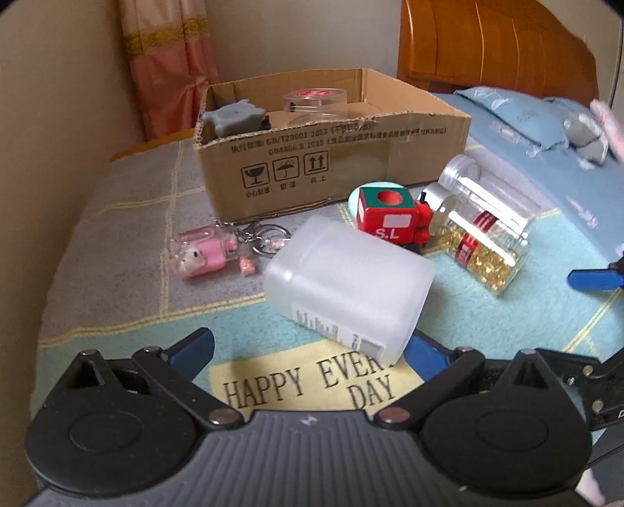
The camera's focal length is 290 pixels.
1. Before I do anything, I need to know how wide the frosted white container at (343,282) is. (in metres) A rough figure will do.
It's about 0.08 m across.
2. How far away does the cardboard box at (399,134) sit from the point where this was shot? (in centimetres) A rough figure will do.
The depth is 22 cm.
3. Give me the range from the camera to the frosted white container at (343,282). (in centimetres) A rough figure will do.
Looks like 15 cm.
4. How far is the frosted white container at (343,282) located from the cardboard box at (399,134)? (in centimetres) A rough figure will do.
Around 15 cm.
